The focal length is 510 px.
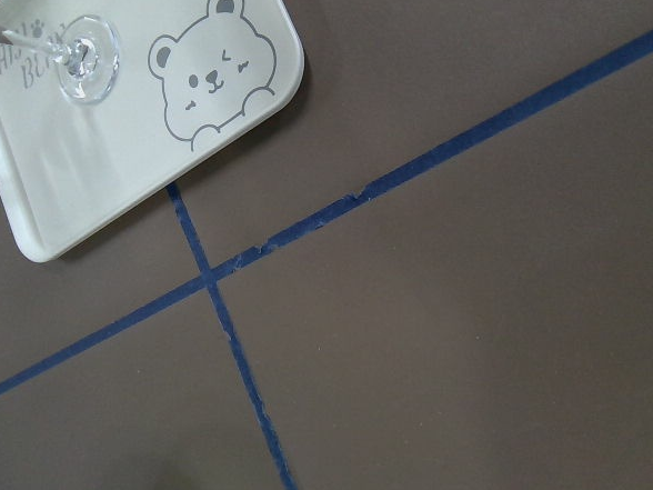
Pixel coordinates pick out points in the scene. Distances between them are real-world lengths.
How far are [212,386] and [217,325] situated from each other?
0.152ft

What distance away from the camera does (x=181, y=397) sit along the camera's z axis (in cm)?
39.5

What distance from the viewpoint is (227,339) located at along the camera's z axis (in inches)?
14.71

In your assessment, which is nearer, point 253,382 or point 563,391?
point 563,391

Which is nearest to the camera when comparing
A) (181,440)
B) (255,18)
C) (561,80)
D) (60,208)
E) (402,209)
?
(561,80)

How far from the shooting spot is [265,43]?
342 millimetres

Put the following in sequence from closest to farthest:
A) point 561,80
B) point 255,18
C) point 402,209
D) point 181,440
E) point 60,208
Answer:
point 561,80 → point 402,209 → point 255,18 → point 181,440 → point 60,208

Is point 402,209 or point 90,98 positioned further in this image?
point 90,98

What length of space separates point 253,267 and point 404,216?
0.115 metres

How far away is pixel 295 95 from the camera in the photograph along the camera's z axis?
0.337 metres

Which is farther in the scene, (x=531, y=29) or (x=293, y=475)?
(x=293, y=475)

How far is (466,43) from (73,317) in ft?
1.233

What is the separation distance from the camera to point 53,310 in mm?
453

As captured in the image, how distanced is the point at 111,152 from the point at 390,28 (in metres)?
0.239

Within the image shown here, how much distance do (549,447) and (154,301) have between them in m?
0.290

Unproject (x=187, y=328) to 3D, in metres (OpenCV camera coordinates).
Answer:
(-0.105, 0.063, 0.389)

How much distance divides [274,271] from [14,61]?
1.031ft

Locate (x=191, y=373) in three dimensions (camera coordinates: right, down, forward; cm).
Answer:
(-10.2, 9.7, 38.9)

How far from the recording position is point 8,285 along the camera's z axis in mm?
478

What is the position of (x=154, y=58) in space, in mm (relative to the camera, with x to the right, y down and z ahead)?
(-128, -139, 385)

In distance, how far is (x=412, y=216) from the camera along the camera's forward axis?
12.15 inches

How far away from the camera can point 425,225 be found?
0.305 meters

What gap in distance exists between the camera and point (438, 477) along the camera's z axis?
1.022 ft
